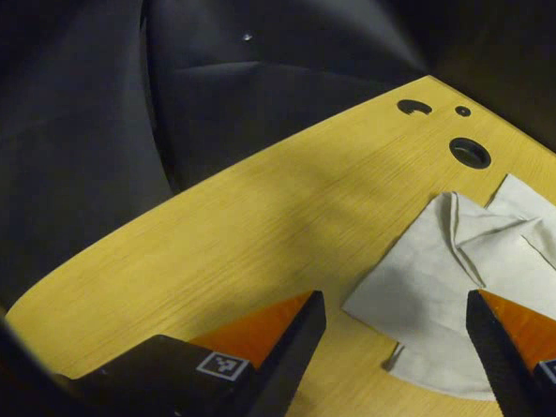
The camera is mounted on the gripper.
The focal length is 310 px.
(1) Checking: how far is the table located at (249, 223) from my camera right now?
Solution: In this image, the depth of the table located at (249, 223) is roughly 355 mm.
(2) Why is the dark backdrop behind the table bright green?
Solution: The backdrop isn't bright green; it is black or very dark.
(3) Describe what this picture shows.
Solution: A gripper with black and orange fingers is above a light wood-look table with a rumpled whitish cloth on it, round holes near a corner, and dark material behind.
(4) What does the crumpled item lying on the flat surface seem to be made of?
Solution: Fabric
